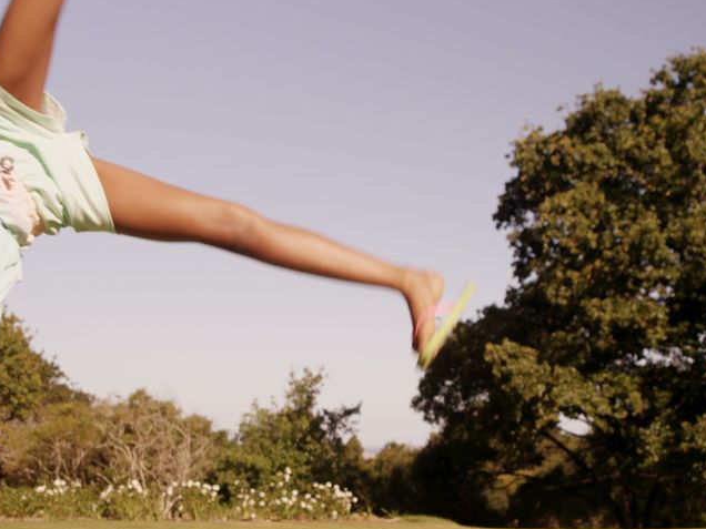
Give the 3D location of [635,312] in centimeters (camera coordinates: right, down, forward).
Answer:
(576, 98, 1960)

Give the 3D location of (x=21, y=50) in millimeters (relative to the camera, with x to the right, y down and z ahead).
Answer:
(-1042, -673, 2964)

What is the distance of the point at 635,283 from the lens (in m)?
20.1

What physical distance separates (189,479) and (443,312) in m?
15.4

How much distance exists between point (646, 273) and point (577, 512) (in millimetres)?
12416

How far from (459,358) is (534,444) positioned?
9.54 ft

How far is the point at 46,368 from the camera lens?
99.2 ft

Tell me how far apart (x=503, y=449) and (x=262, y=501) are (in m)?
7.82

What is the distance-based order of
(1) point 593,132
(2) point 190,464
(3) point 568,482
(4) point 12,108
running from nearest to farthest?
(4) point 12,108, (2) point 190,464, (1) point 593,132, (3) point 568,482

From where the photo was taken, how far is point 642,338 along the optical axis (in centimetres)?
2039

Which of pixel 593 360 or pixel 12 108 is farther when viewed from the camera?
pixel 593 360

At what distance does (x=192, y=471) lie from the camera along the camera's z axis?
18.2 m

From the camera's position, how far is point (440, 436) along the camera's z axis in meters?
27.7

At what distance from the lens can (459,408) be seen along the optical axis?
25.3 m

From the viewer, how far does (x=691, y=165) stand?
20.9 m

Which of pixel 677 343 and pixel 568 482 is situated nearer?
pixel 677 343

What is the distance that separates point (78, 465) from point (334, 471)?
5.57m

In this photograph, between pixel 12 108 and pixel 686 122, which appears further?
pixel 686 122

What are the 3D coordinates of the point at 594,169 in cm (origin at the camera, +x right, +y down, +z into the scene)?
(537, -212, 2137)

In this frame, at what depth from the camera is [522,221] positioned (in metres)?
24.3

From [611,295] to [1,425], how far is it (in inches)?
508

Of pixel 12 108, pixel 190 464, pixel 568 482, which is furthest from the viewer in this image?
pixel 568 482

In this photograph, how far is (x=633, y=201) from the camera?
2057cm
